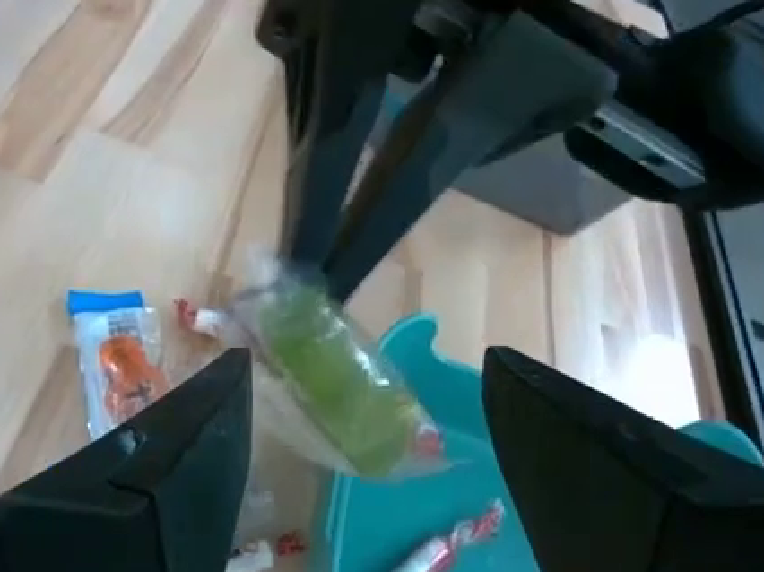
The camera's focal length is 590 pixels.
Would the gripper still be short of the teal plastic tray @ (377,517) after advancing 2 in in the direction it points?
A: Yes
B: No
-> A
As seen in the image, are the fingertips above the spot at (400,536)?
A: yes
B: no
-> A
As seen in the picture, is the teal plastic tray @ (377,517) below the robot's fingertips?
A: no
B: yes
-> B
